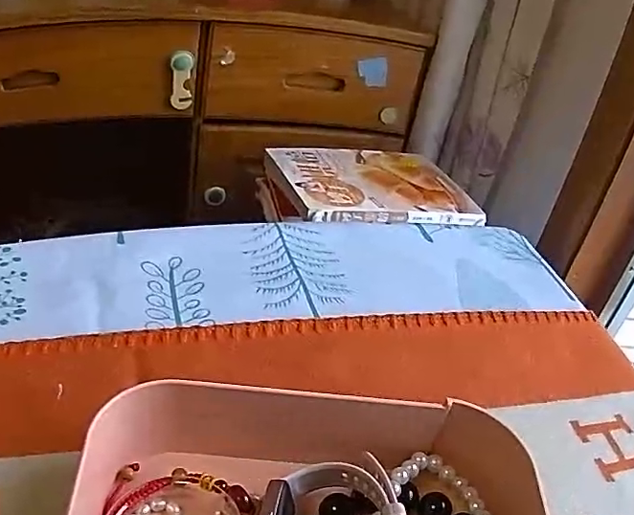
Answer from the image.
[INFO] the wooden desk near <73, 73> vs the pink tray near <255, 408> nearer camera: the pink tray
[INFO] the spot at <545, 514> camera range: 19.7 cm
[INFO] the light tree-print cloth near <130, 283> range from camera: 34.8 cm
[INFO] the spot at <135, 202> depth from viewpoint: 118.0 cm
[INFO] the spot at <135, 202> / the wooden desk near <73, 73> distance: 43.4 cm
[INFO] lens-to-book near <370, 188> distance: 73.1 cm
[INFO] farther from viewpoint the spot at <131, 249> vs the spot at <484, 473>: the spot at <131, 249>
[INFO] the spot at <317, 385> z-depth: 29.8 cm
